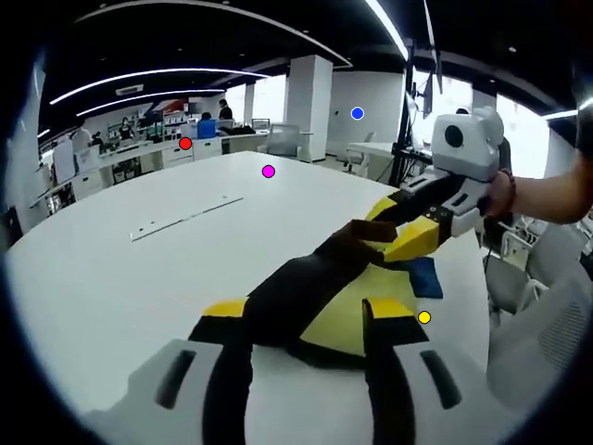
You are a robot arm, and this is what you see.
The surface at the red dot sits 176.2 centimetres from the camera.
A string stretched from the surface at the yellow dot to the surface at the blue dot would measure 525.5 centimetres.
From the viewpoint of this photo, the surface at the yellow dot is 18.7 centimetres away.
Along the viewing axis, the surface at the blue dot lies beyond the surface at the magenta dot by 373.3 centimetres.
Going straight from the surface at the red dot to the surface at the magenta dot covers 172.7 centimetres.
